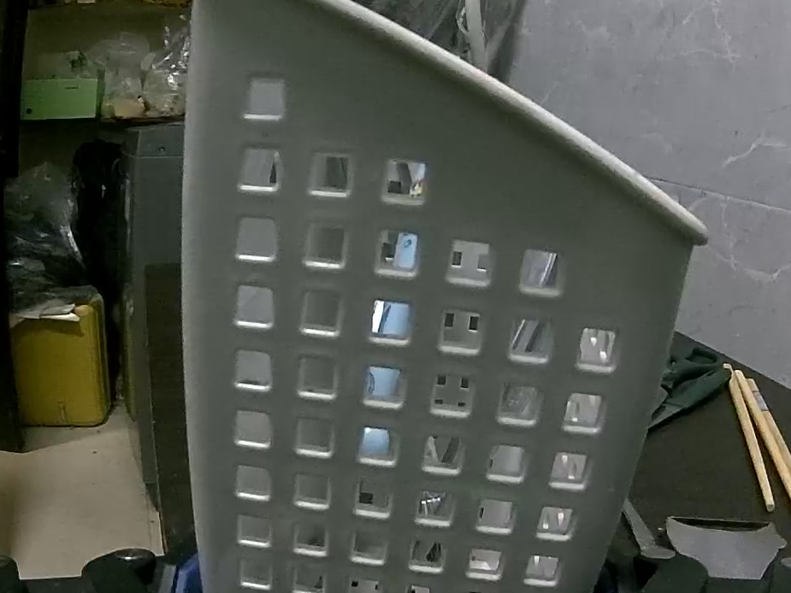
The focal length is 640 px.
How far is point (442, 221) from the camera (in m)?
0.079
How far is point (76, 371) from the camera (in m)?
1.657
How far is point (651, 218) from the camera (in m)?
0.077
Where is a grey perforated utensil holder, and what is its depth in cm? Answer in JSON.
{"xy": [433, 292], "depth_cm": 8.2}
